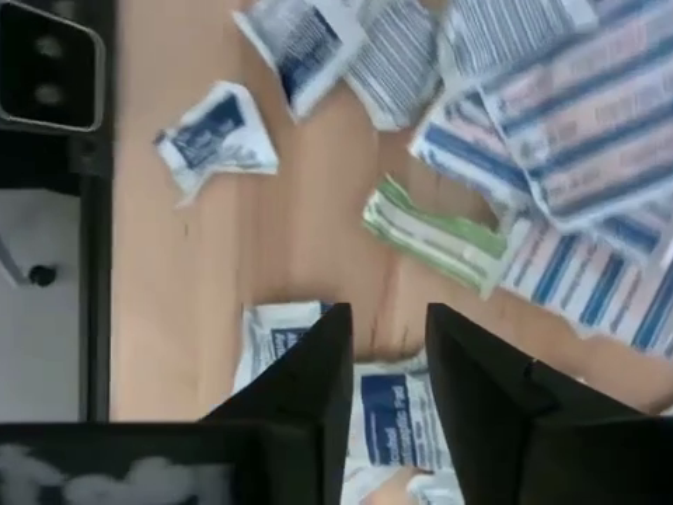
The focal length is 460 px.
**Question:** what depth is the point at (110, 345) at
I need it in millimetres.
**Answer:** 230 mm

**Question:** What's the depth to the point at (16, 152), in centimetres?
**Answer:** 22.3 cm

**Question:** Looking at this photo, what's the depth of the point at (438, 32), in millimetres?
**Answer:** 151 mm

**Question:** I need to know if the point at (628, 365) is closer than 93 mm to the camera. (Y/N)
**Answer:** N

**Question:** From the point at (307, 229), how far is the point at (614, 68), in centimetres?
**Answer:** 11.8 cm

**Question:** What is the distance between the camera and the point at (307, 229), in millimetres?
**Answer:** 184 mm

